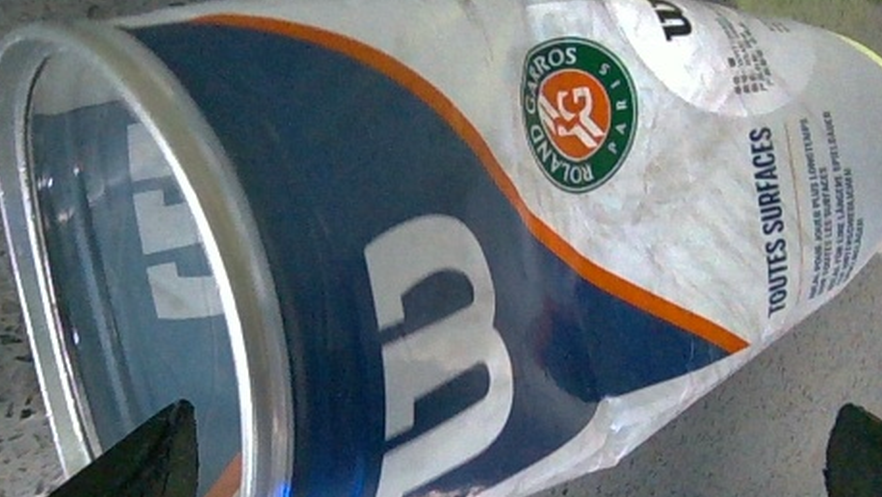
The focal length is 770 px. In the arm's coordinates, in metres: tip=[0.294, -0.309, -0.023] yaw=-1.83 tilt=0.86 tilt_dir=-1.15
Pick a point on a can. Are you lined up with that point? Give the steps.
Can: pixel (441, 226)
Where the gripper would land, going straight down: (464, 427)
Gap right in the image ~ -0.005 m
Gap up in the image ~ 0.028 m
Image right, in the arm's axes = (cos(yaw), sin(yaw)) = (cos(-1.83), sin(-1.83)) = (-0.256, -0.967)
Image up, in the arm's axes = (-sin(yaw), cos(yaw)) = (0.967, -0.256)
Move = gap right * image right + gap up * image up = -0.005 * (-0.256, -0.967) + 0.028 * (0.967, -0.256) = (0.028, -0.002) m
Goal = tip + move = (0.294, -0.309) + (0.028, -0.002) = (0.322, -0.311) m
Length of the move = sqrt(0.028**2 + (-0.002)**2) = 0.028 m
Lined up (within 0.02 m)? 0.028 >= 0.02, so no
